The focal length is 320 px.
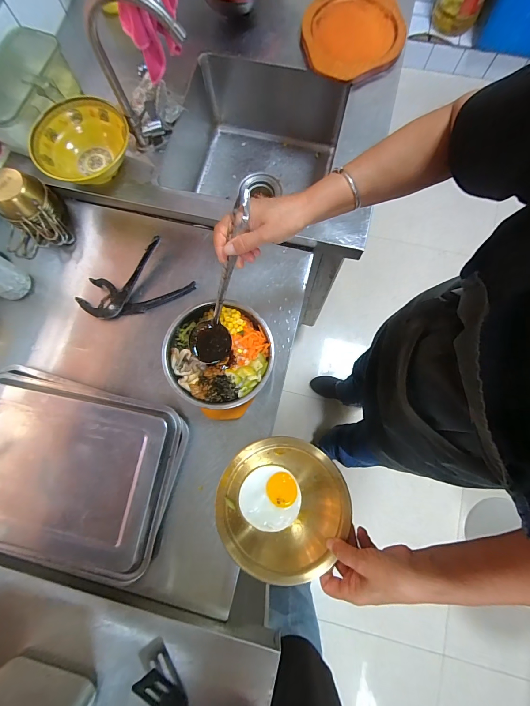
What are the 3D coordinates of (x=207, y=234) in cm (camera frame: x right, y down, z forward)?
(-12.2, -25.1, 66.9)

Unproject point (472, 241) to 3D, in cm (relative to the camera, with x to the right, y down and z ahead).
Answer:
(90.7, -48.8, 138.1)

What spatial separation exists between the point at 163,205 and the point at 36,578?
709 mm

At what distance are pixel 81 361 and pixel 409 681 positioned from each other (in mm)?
1639

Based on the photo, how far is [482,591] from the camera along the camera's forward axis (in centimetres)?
31.6

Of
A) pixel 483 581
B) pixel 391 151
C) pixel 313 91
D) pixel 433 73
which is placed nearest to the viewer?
pixel 483 581

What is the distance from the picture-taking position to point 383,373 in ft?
1.941

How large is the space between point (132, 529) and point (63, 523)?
0.120m

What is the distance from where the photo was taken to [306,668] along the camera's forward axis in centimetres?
66.5

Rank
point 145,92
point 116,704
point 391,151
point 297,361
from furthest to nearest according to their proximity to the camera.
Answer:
point 297,361 > point 145,92 > point 116,704 > point 391,151

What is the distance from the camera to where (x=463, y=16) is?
55.23 inches

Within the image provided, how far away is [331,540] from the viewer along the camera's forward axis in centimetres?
40.1

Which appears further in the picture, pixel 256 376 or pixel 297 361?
pixel 297 361

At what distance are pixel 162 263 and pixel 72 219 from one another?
0.763 ft

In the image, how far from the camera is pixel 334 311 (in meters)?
1.420

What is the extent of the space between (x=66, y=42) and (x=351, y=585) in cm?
127.8

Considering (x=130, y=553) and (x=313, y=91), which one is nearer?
(x=130, y=553)

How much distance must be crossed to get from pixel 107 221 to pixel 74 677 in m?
0.804

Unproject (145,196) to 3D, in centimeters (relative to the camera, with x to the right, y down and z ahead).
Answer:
(-24.6, -32.3, 65.0)

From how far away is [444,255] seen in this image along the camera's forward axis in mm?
1405

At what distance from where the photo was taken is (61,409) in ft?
1.852

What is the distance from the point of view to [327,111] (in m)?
0.833

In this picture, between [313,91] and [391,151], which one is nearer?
[391,151]
